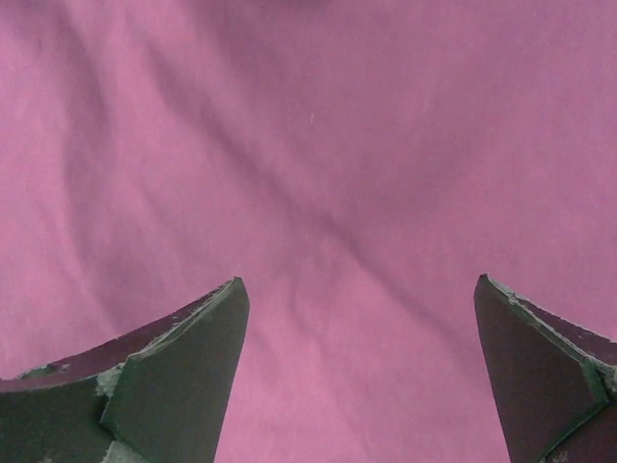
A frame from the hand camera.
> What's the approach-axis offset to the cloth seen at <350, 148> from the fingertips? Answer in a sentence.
For the fingertips to be even with the cloth seen at <350, 148>, the arm must advance 4.3 inches.
